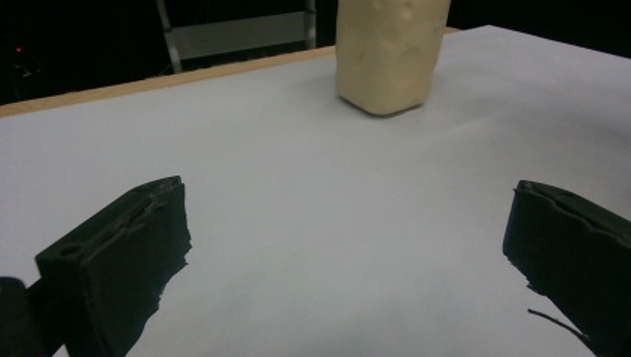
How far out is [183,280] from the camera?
0.592 feet

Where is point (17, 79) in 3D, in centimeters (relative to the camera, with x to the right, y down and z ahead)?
(-112.4, -37.5, 120.9)

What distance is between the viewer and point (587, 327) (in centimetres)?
6.8

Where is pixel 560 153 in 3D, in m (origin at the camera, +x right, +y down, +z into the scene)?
(0.213, -0.022, 0.279)

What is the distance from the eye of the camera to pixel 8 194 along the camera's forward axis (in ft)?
0.775

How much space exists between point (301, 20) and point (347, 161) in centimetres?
167.6

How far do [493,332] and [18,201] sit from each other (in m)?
0.314

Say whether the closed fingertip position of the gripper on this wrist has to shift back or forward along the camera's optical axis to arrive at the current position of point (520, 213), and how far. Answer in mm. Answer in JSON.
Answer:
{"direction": "back", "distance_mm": 30}

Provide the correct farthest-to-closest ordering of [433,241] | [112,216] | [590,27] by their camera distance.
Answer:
[590,27] > [433,241] > [112,216]

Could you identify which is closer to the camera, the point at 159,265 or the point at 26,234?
the point at 159,265

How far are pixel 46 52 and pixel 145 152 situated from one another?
1559 millimetres

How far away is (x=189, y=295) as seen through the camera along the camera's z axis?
0.173m

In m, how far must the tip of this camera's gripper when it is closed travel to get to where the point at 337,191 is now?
0.127

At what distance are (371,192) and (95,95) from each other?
15.13 inches

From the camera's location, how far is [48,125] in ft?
1.037

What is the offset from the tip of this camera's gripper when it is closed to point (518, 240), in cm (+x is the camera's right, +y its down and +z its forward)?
(4.4, 0.9, -2.9)

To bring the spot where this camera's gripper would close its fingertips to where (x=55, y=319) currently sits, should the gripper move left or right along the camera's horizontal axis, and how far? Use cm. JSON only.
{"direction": "left", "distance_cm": 5.5}

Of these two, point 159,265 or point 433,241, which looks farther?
point 433,241

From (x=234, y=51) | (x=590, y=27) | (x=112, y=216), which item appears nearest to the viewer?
(x=112, y=216)

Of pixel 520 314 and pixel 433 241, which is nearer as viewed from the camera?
pixel 520 314

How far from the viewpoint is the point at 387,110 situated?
318 mm

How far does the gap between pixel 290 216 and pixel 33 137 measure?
0.265 metres

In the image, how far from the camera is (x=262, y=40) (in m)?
1.708

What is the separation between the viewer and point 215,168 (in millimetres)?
262

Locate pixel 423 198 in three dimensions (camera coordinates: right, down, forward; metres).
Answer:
(0.078, 0.014, 0.233)

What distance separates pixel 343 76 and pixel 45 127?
0.981 ft

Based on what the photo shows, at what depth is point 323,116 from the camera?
0.330m
